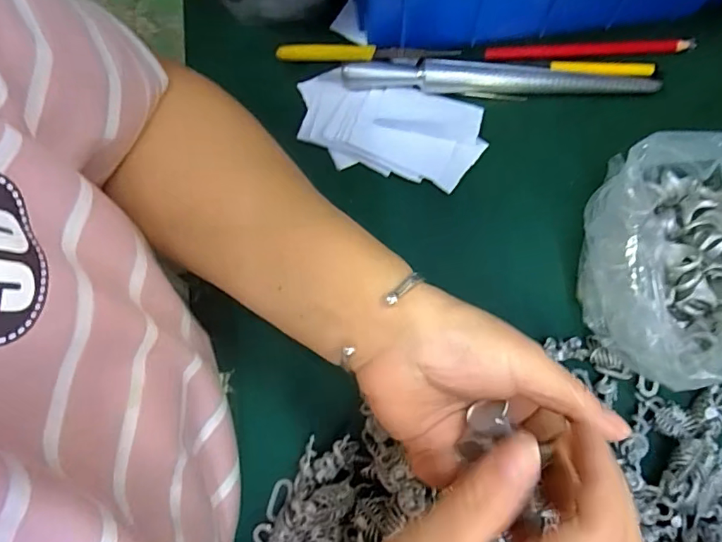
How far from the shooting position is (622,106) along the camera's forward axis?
1.173 feet

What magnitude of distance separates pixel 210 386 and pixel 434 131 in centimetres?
23.3

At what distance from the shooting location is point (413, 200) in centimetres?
35.8

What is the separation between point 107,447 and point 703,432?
332mm

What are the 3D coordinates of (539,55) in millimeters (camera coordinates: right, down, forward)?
(139, -167, 366)

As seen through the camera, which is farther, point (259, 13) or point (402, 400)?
point (259, 13)

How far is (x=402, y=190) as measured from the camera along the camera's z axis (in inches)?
14.09

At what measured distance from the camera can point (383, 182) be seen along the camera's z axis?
360 millimetres

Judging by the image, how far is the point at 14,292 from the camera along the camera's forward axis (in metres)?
0.166

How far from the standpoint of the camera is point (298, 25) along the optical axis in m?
0.396

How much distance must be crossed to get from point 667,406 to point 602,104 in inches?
8.87

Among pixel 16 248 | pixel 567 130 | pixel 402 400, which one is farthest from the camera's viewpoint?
pixel 567 130

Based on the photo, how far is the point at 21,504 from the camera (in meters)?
0.158

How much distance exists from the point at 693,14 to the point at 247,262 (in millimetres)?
400

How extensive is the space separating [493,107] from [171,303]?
0.883ft

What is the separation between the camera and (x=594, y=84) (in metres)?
0.355

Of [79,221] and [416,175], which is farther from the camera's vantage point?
[416,175]

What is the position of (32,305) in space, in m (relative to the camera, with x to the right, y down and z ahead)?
(-0.108, 0.012, 0.171)

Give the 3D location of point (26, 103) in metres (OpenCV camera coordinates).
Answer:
(-0.116, -0.058, 0.180)

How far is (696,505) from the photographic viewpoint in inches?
11.02

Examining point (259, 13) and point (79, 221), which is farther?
point (259, 13)

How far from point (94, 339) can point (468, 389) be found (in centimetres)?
15.4

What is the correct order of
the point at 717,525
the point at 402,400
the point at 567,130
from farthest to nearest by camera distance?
the point at 567,130 → the point at 717,525 → the point at 402,400
